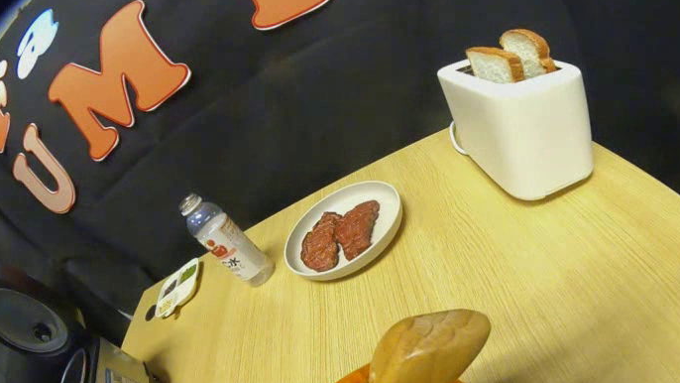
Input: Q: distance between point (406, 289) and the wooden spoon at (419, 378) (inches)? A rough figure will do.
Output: 10
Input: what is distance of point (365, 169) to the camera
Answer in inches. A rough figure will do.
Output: 26
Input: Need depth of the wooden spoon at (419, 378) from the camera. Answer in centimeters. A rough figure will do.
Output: 8
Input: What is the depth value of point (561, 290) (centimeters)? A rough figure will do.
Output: 22
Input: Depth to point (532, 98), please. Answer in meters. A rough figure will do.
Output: 0.25
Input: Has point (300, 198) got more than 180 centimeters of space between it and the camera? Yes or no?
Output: no
